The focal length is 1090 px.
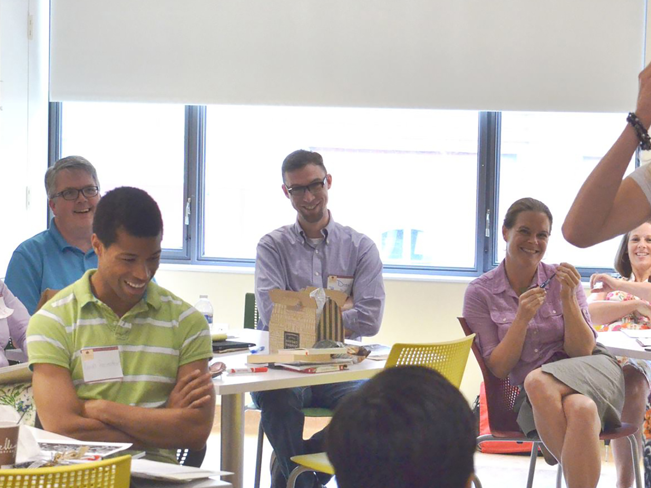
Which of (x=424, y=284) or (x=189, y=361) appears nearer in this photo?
(x=189, y=361)

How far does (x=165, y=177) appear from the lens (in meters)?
7.30

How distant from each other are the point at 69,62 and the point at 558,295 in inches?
157

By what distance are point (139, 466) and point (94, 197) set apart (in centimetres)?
220

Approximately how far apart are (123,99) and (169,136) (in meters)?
0.41

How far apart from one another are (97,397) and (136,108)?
4673 mm

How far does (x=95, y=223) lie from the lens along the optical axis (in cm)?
288

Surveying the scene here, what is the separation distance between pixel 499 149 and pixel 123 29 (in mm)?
2533

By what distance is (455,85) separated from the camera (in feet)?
21.9

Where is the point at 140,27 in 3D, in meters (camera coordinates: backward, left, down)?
(-6.98, 1.19, -1.39)

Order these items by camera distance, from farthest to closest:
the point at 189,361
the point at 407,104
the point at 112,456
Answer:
1. the point at 407,104
2. the point at 189,361
3. the point at 112,456

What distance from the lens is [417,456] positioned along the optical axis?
142 cm

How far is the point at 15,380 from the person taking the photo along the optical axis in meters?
3.37

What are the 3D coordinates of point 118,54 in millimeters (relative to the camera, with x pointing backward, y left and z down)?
(-7032, 1344, -1235)

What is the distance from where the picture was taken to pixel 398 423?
1437mm

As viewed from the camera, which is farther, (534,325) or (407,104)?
(407,104)

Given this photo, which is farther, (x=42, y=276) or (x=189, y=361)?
(x=42, y=276)

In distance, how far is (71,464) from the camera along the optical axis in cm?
229

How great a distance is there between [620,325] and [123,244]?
3385mm

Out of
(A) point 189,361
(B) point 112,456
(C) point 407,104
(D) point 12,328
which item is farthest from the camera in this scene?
(C) point 407,104

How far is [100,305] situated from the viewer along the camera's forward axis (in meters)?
2.87

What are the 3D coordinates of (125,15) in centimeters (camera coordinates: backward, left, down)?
(-700, 129, -148)

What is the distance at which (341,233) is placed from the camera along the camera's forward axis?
4908mm
